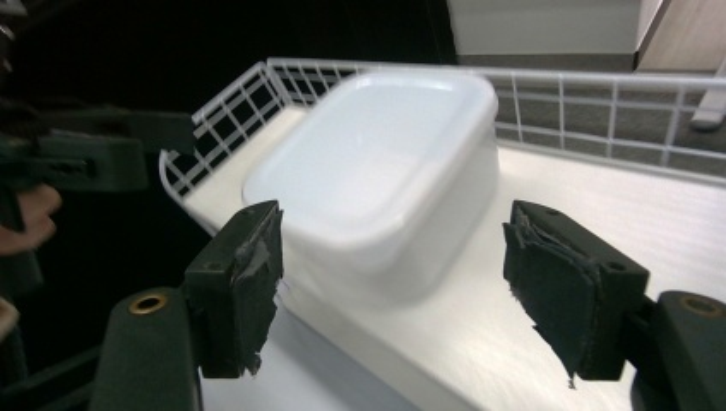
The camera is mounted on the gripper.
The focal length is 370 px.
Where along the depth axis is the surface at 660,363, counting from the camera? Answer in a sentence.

Relative to the camera, the surface at 660,363 sits at a depth of 6.2cm.

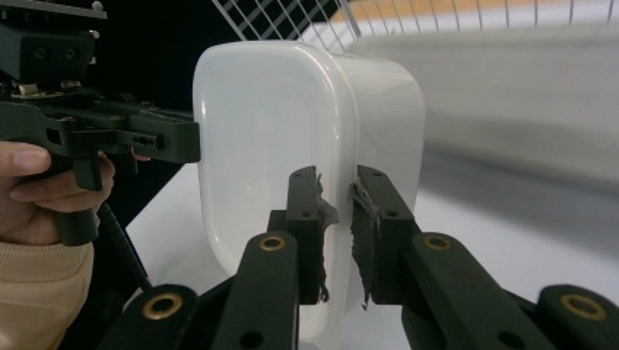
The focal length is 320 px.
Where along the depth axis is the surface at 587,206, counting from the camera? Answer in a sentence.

Relative to the camera, the surface at 587,206 sits at a depth of 20.4cm.

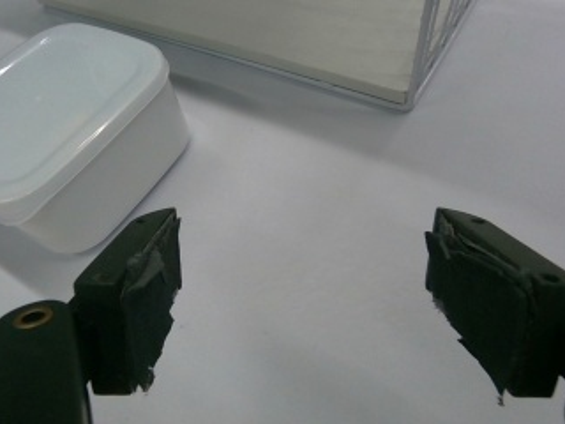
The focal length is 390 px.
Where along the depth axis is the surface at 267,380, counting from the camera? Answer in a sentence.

Relative to the camera, the surface at 267,380 sits at a depth of 17.4cm.

